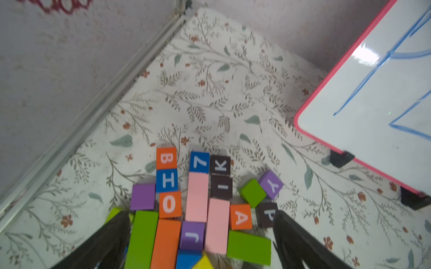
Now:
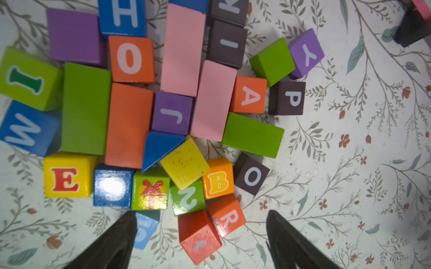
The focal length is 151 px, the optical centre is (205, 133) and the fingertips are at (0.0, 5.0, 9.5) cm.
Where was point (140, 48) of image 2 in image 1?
[175, 197]
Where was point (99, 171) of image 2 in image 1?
out of view
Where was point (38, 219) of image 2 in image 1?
out of view
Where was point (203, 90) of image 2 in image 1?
[211, 217]
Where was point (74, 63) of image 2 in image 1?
[140, 210]
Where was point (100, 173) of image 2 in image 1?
out of view
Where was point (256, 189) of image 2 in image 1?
out of view
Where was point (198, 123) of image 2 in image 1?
[209, 241]
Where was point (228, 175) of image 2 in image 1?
out of view
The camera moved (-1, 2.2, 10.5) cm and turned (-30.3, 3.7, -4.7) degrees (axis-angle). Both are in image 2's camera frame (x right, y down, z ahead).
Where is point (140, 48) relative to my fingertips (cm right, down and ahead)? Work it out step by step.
In image 1: (175, 197)
Lens distortion: small, but non-square pixels can throw off triangulation
Depth by eye: about 11.1 cm
Right of the camera: about -4.7 cm
Down from the camera: about -5.8 cm
Offset = (right, down, depth) - fingertips = (-4.7, -5.8, 11.1) - (0.0, 5.0, 9.5) = (-4.7, -10.8, 1.6) cm
If I closed now, would that point be between the fingertips? no
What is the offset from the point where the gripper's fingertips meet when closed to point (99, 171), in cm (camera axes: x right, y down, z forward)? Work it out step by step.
In image 1: out of view, so can't triangulate
Depth by eye: about 11.8 cm
Right of the camera: about -8.2 cm
Down from the camera: about 2.8 cm
Offset = (right, down, depth) - fingertips = (-8.2, 2.8, 11.8) - (0.0, 5.0, 9.5) = (-8.2, -2.2, 2.3) cm
If I closed now, would that point be between the fingertips? no
